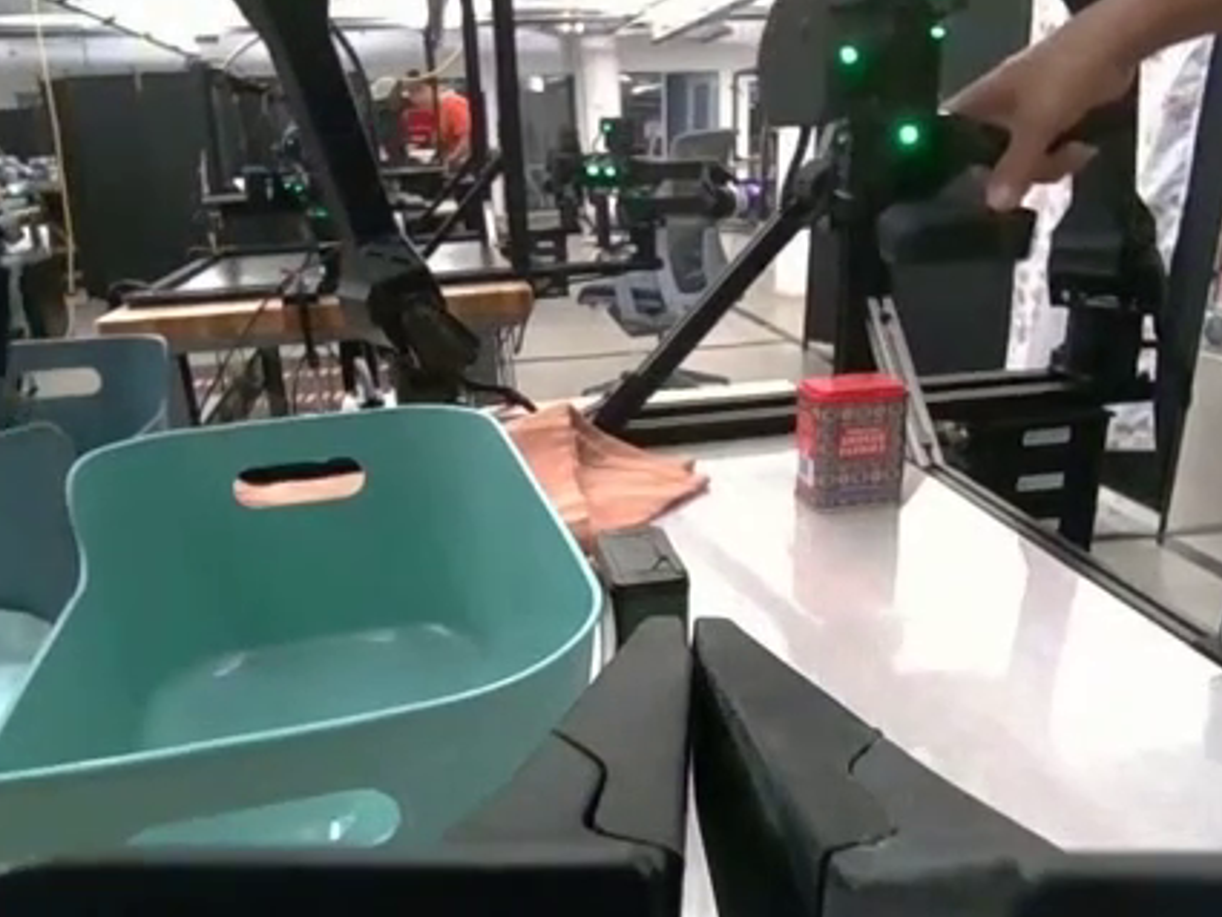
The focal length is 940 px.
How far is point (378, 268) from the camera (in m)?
0.672
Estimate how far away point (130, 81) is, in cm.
517.8
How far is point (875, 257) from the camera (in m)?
0.751
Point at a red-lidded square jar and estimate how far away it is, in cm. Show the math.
Location: (849, 406)
Endpoints: (852, 375), (852, 504)
Size in pixels = 504 − 375 = 129 px
Actual size ≈ 8.6 cm
Depth = focal length × actual size ÷ size in pixels = 940 × 8.6 ÷ 129 = 62.7 cm
